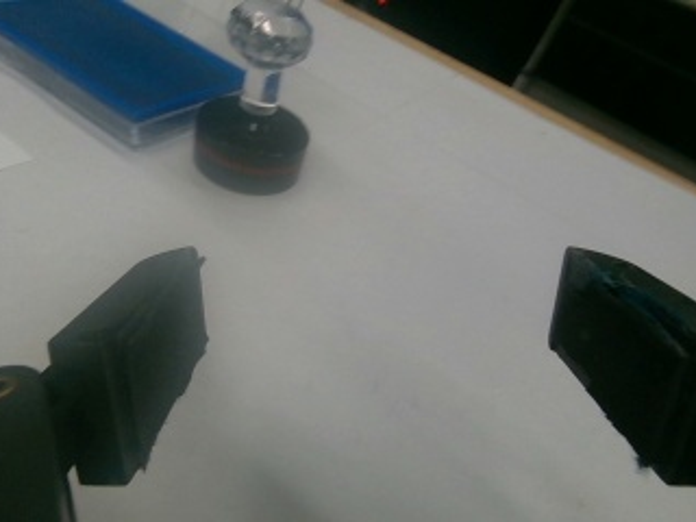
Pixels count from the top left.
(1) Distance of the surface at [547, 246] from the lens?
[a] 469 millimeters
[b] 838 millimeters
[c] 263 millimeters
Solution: c
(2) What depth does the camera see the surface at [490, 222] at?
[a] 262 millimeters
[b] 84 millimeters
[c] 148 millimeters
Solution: a
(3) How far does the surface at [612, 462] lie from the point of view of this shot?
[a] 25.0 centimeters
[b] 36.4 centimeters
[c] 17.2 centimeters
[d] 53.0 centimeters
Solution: c
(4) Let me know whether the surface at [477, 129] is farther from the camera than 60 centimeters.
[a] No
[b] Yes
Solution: a
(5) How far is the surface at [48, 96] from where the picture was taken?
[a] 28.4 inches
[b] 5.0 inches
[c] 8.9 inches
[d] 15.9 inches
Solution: c
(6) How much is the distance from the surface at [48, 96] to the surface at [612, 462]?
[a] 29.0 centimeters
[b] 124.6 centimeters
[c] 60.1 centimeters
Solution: a
